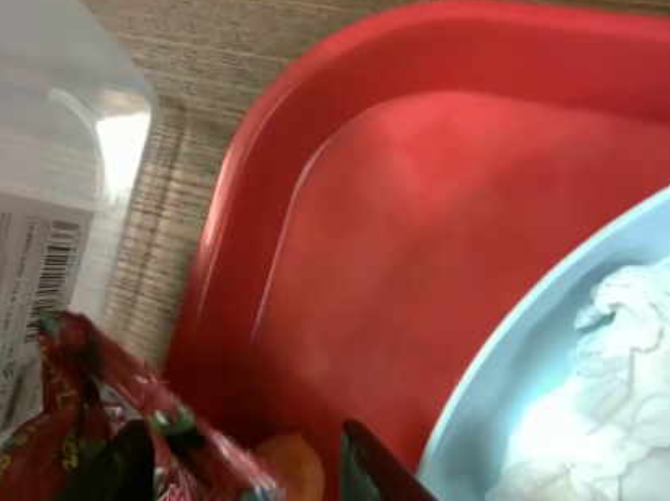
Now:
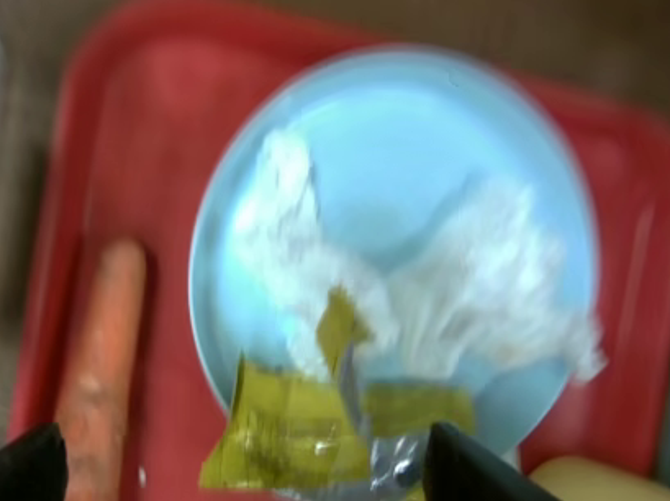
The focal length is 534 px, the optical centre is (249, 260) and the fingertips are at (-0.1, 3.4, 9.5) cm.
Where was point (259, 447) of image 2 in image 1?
out of view
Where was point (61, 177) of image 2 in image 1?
[197, 312]
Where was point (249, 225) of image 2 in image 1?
[545, 464]
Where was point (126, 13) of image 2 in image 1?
[346, 42]
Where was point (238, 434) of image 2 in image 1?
out of view
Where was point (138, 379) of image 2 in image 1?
out of view
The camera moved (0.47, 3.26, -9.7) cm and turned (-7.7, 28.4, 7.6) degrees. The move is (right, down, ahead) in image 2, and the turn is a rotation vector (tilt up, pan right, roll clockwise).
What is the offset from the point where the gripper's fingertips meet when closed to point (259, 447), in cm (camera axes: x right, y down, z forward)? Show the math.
In image 1: out of view, so can't triangulate
Depth by eye ≈ 19.5 cm
Right of the camera = (x - centre x) × depth / focal length = (259 - 249) × 19.5 / 534 = 0.4 cm
Down from the camera = (y - centre y) × depth / focal length = (447 - 260) × 19.5 / 534 = 6.8 cm
Offset = (right, down, depth) - fingertips = (0.4, 6.8, 19.5) - (-0.1, 3.4, 9.5) = (0.5, 3.4, 10.0) cm
Is that point where the fingertips would close? no
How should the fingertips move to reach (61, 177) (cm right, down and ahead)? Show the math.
In image 1: (197, 312)
Lens distortion: small
Corrected for the turn = (197, 312) rotated by (7.7, -28.4, -7.6) degrees = (-105, 270)
Disparity in x = -105 - 61 = -166 px
Pixels from centre = -105 - 249 = -354 px
Depth = (focal length × move right - pixels from centre × move ahead) / disparity = (534 × 0.47 - (-354) × (-9.7)) / (-166) = (250.98 - 3433.8) / (-166) = -3182.82 / (-166) = 19.2 cm
Right of the camera = (x - centre x) × depth / focal length = (61 - 249) × 19.2 / 534 = -6.8 cm
Down from the camera = (y - centre y) × depth / focal length = (177 - 260) × 19.2 / 534 = -3.0 cm
Offset = (right, down, depth) - fingertips = (-6.8, -3.0, 19.2) - (-0.1, 3.4, 9.5) = (-6.7, -6.4, 9.7) cm
Is that point where the fingertips would close? no
